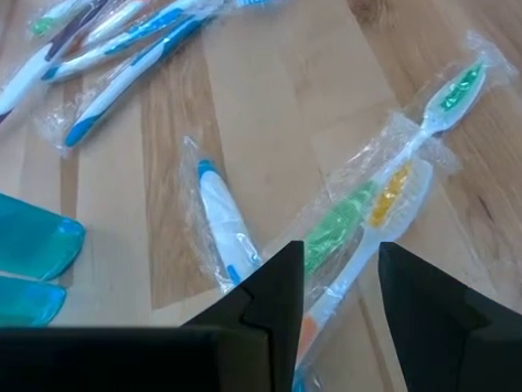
Should the robot move its gripper left or right to get away from the wrapped toothbrush near 397,188?
(a) right
(b) left
=> b
Hey, can you tell whether the blue-and-white toothbrush near 225,225 is left or right of the gripper in this picture?
(a) right
(b) left
=> b
Looking at this image, if the gripper moves 2.8 centimeters forward, will the fingertips stop short of the blue-and-white toothbrush near 225,225?
(a) Yes
(b) No
=> a
